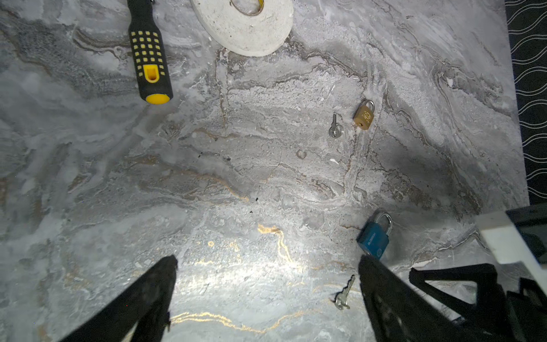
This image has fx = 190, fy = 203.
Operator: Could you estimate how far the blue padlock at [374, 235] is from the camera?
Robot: Relative to the camera, the blue padlock at [374, 235] sits at a depth of 0.251 metres.
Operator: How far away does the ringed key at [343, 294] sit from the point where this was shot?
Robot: The ringed key at [343, 294] has a depth from the camera of 0.241 metres.
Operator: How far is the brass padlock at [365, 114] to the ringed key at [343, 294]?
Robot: The brass padlock at [365, 114] and the ringed key at [343, 294] sit about 0.223 metres from each other.
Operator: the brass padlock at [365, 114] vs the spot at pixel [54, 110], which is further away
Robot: In this photo, of the brass padlock at [365, 114] and the spot at pixel [54, 110], the more distant one is the brass padlock at [365, 114].
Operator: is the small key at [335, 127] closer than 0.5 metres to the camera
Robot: yes
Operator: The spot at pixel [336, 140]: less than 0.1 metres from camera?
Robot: no
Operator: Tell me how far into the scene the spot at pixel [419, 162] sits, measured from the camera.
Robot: Relative to the camera, the spot at pixel [419, 162] sits at a depth of 0.320 metres.
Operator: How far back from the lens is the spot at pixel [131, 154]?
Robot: Measured from the camera, the spot at pixel [131, 154] is 0.170 metres away.
